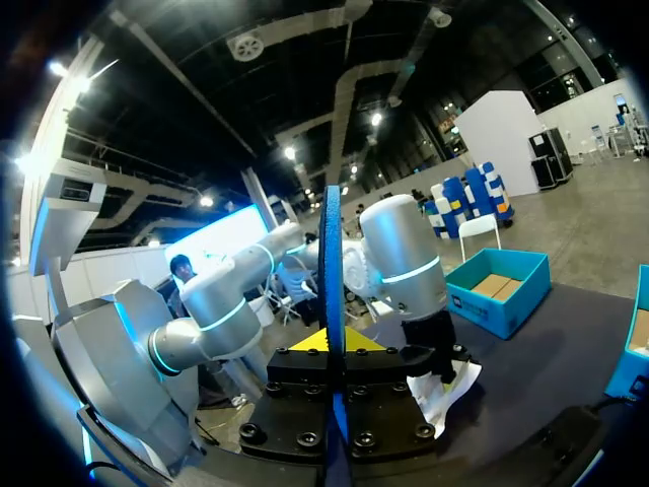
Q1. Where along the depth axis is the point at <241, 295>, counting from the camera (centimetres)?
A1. That's 41.0 cm.

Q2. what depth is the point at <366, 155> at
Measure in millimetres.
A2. Close to 6849 mm.

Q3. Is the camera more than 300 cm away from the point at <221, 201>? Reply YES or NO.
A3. YES

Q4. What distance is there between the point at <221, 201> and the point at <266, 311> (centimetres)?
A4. roughly 347.3 cm

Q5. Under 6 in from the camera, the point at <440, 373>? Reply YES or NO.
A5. NO

